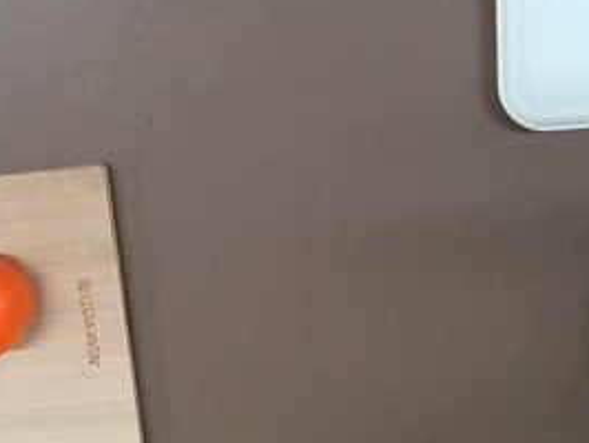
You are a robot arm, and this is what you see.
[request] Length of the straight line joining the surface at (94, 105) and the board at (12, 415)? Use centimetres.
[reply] 25.1
